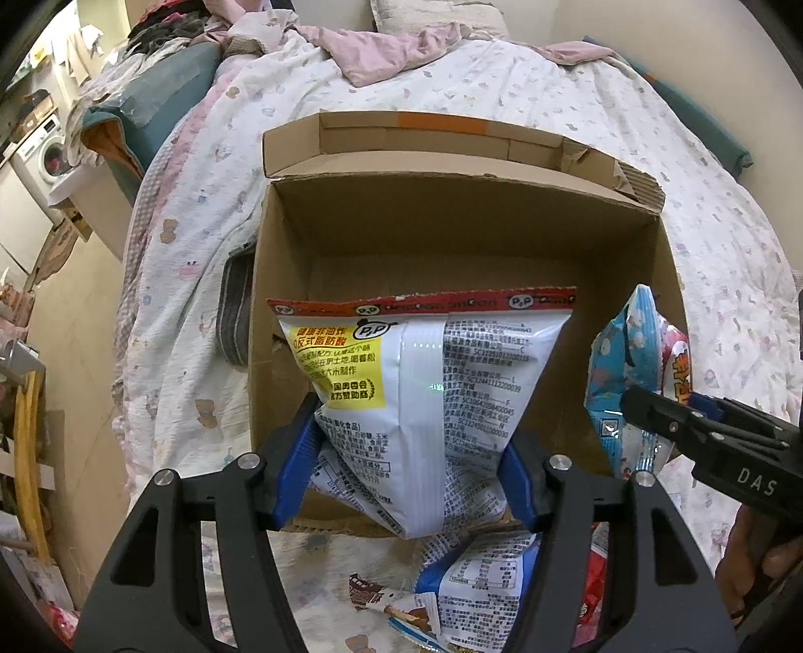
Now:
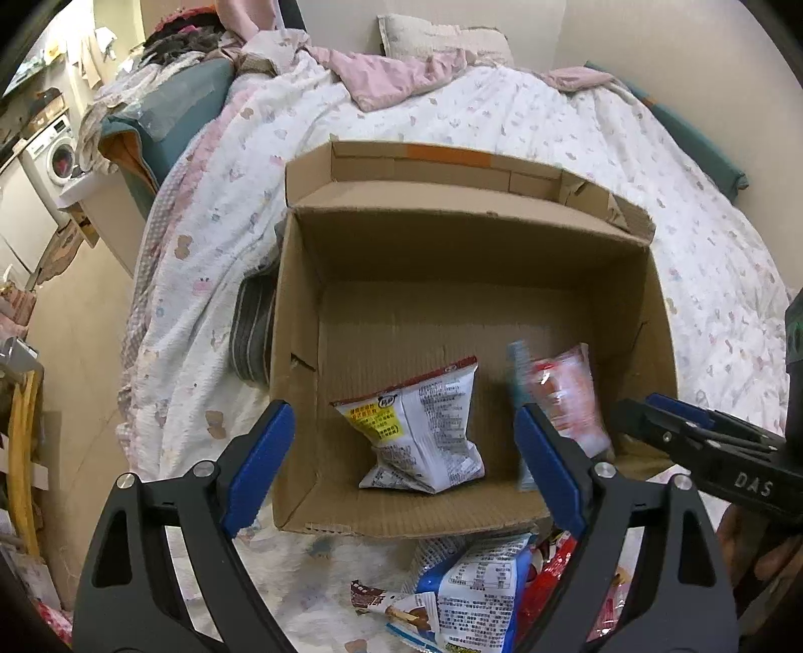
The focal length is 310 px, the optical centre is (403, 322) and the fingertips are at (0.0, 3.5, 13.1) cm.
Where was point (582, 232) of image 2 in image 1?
[588, 197]
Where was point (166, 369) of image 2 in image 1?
[155, 359]
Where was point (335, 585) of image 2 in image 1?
[333, 579]
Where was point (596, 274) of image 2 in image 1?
[604, 245]
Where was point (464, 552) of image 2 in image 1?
[467, 547]
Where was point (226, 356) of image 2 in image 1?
[214, 341]
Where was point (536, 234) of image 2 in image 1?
[539, 199]
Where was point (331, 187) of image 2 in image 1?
[318, 158]
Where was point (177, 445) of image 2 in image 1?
[168, 437]
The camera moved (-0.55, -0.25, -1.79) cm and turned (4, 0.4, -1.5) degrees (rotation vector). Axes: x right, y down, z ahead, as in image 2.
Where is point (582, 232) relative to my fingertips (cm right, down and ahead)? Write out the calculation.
Match in image 1: (588, 197)
Lens distortion: too large to triangulate
Depth by eye ≈ 18.8 cm
Right of the camera ≈ 12.8 cm
Down from the camera ≈ -6.4 cm
From the fingertips = (right, down, depth) - fingertips = (12.8, -6.4, 18.8) - (0.0, 3.5, 13.1) = (12.8, -9.9, 5.7) cm
Is that point where the fingertips would close? no
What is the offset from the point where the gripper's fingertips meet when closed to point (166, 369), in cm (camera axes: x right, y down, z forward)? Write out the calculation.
Match in image 1: (155, 359)
Lens distortion: too large to triangulate
Depth by eye ≈ 24.0 cm
Right of the camera ≈ -23.6 cm
Down from the camera ≈ 4.7 cm
From the fingertips = (right, down, depth) - fingertips = (-23.6, 4.7, 24.0) - (0.0, 3.5, 13.1) = (-23.6, 1.2, 10.9) cm
Is that point where the fingertips would close? no
